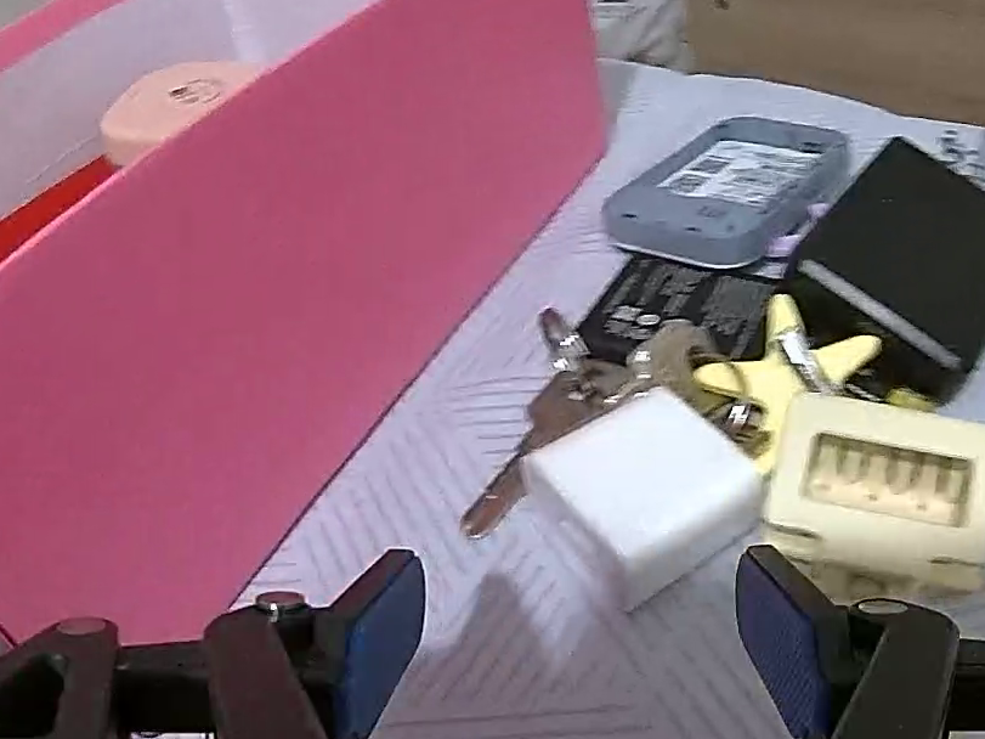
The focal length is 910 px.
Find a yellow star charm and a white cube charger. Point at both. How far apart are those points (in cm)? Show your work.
Yellow star charm: pixel (792, 364), depth ≈ 22.7 cm
White cube charger: pixel (646, 491), depth ≈ 19.2 cm
Gap across the image ≈ 4.8 cm
Depth gap = 22.7 - 19.2 = 3.5 cm
Straight-line distance = sqrt(gap across the image^2 + depth gap^2) = sqrt(4.8^2 + 3.5^2) = 5.9 cm
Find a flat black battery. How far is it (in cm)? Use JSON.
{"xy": [677, 297], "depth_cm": 27.4}
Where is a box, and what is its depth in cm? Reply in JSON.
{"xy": [239, 351], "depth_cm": 19.8}
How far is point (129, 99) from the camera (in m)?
0.328
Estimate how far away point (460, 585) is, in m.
0.207
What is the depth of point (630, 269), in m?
0.286
